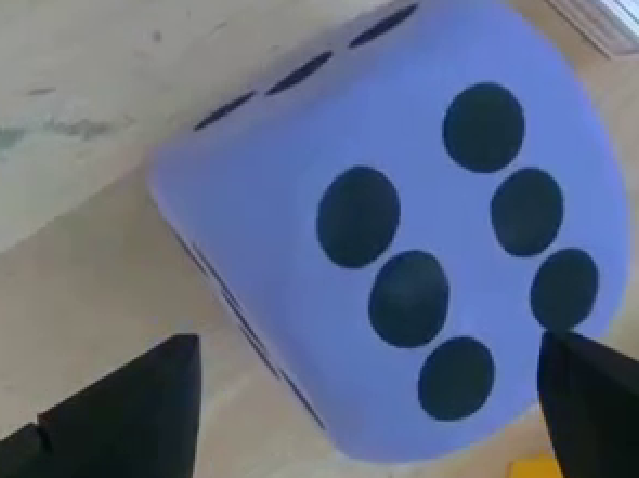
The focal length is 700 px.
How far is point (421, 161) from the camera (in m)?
0.123
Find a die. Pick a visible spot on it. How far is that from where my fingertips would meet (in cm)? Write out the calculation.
Where the fingertips would meet: at (367, 354), depth ≈ 11.0 cm
Die: at (416, 269), depth ≈ 12.5 cm
Ahead = object depth − fingertip depth = 12.5 − 11.0 = 1.5 cm
Right of the fingertips ≈ 1.0 cm
Down from the fingertips ≈ -1.2 cm
Total distance = √(ahead² + right² + down²) = √(1.5² + 1.0² + (-1.2)²) = 2.2 cm
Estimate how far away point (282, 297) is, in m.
0.118
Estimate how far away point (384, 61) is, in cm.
12.0
